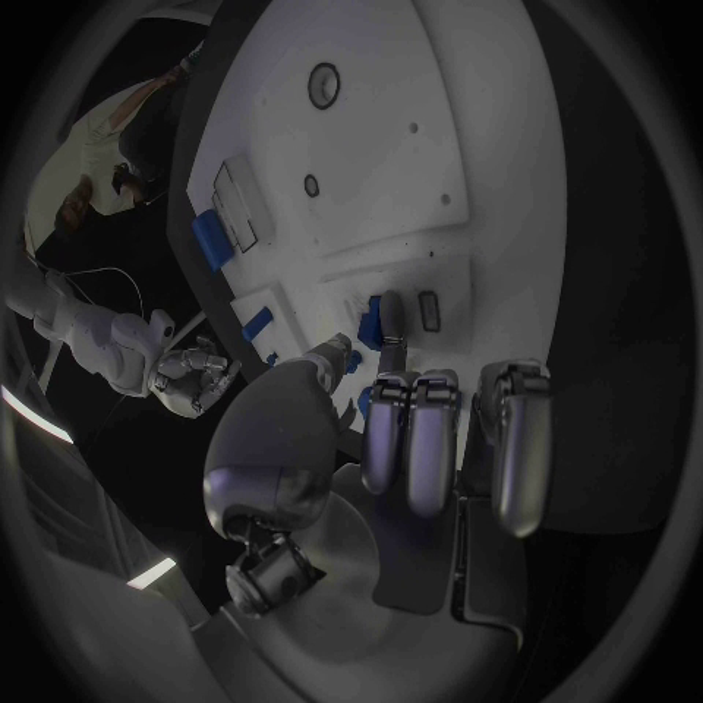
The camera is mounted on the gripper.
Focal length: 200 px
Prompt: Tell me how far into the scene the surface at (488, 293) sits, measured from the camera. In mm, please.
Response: 97 millimetres

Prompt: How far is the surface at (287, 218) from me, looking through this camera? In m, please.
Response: 0.150 metres

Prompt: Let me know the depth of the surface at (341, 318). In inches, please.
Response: 6.7 inches

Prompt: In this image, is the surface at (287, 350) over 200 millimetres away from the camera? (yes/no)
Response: yes

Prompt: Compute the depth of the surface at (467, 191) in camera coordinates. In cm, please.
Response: 7.6 centimetres

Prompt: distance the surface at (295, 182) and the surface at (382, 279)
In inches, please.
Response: 3.3 inches

